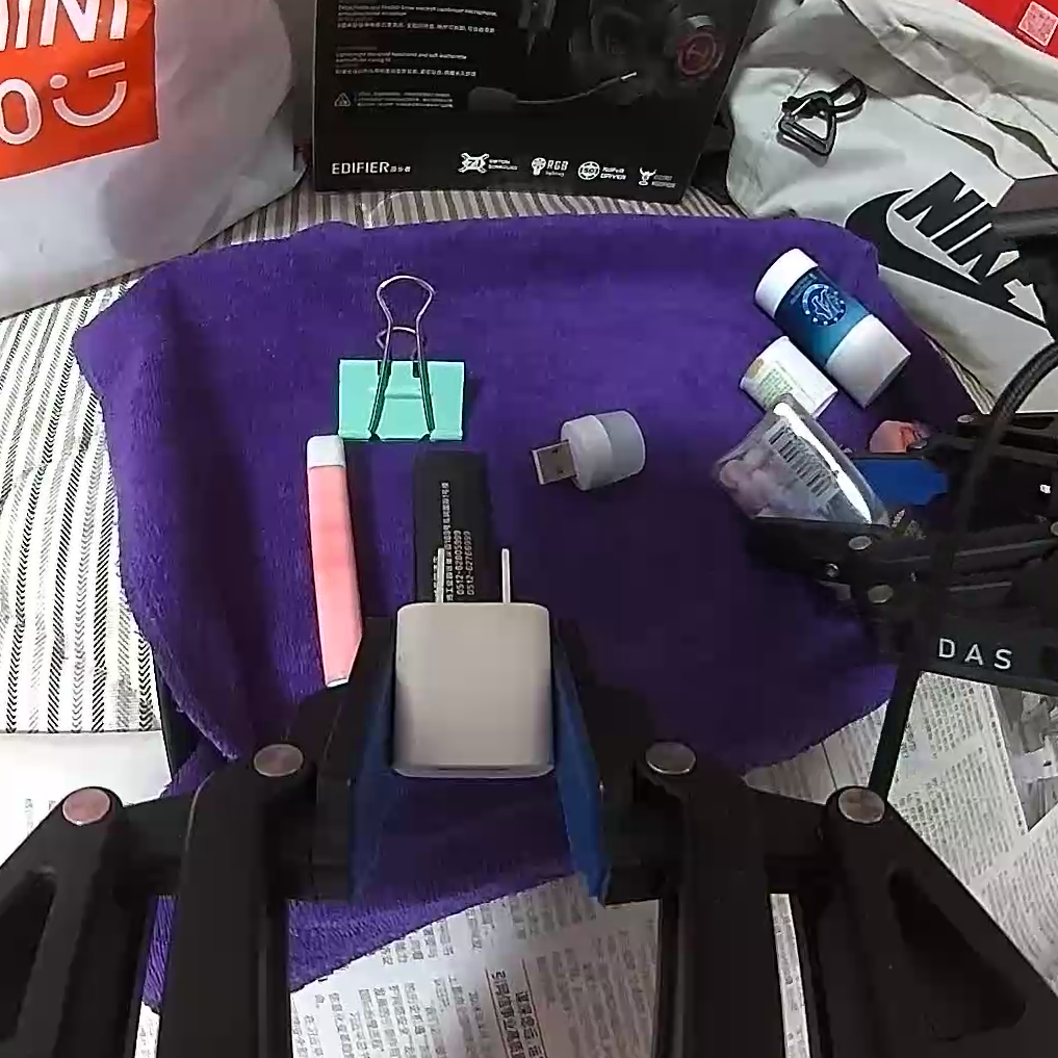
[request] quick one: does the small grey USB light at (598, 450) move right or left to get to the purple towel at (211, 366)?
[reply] left
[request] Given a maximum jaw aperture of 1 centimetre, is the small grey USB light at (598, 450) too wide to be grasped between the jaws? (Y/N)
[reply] Y
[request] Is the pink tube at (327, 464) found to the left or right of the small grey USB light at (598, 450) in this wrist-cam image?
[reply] left
